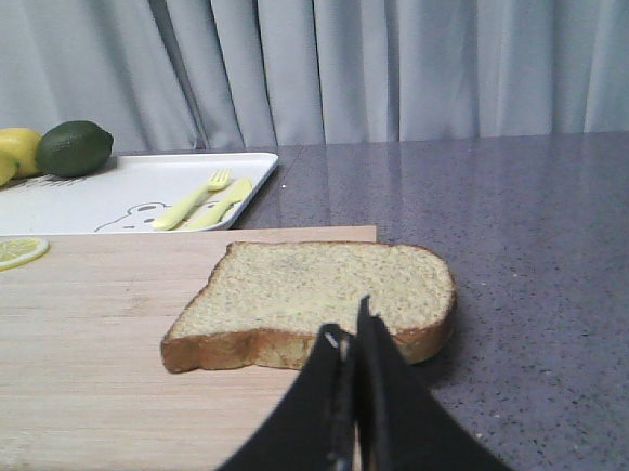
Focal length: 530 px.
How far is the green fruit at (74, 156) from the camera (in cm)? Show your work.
Actual size ≈ 6.6 cm
Endpoints: (74, 121), (74, 177)
Size in pixels = 177 - 121 = 56 px
Distance = focal length × actual size / size in pixels = 530 × 6.6 / 56 = 62.5 cm
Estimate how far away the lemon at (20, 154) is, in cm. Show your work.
Actual size ≈ 6.1 cm
Endpoints: (20, 127), (20, 177)
Size in pixels = 177 - 127 = 50 px
Distance = focal length × actual size / size in pixels = 530 × 6.1 / 50 = 64.7 cm
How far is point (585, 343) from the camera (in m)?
0.29
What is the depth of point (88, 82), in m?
0.76
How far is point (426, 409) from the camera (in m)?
0.08
